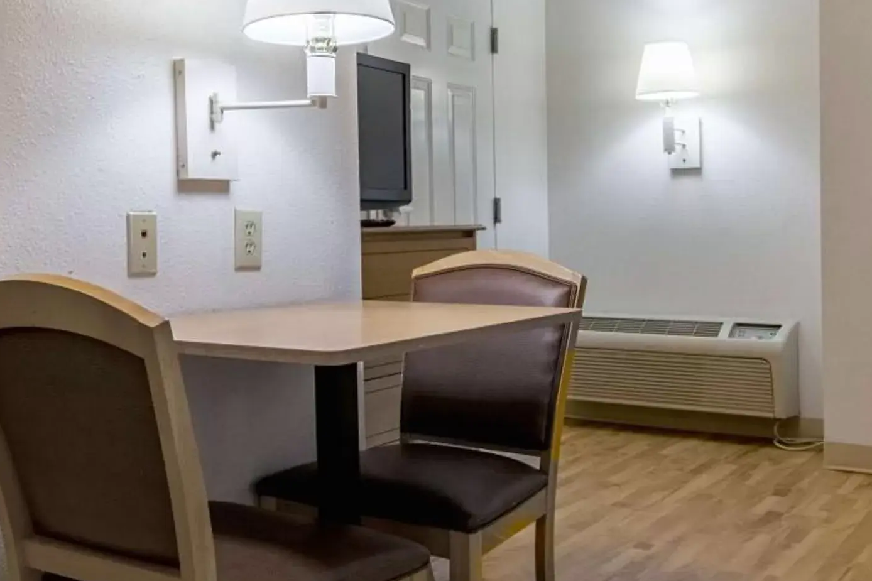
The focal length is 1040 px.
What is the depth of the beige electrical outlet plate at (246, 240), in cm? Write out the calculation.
Opposite edges: (248, 209), (248, 271)
Actual span ≈ 13.0 cm
Span in pixels = 271 - 209 = 62 px
Depth = focal length * actual span / span in pixels = 1040 * 13.0 / 62 = 218.1 cm
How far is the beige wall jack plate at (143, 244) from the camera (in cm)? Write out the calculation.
Opposite edges: (141, 212), (142, 277)
Actual span ≈ 12.4 cm
Span in pixels = sqrt((142 - 141)^2 + (277 - 212)^2) = 65 px
Depth = focal length * actual span / span in pixels = 1040 * 12.4 / 65 = 198.4 cm
